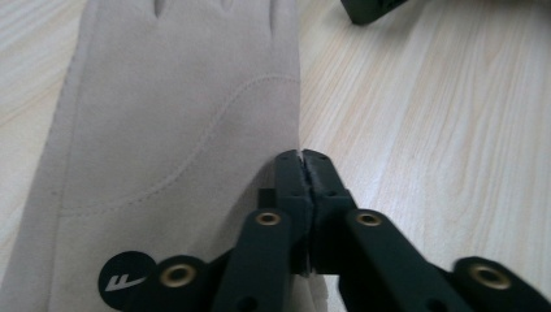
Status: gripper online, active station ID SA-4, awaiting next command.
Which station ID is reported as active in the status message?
SA-4
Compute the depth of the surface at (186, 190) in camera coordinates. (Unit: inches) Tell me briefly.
4 inches from the camera.
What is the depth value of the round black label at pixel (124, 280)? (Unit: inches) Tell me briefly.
Depth: 3 inches.
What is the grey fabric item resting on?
A light wooden surface.
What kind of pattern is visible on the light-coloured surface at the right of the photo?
It has a pale wood-grain pattern of fine streaks.
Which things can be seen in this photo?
A grey glove, a light wooden surface, a black gripper and part of a dark object at the top edge are in view.
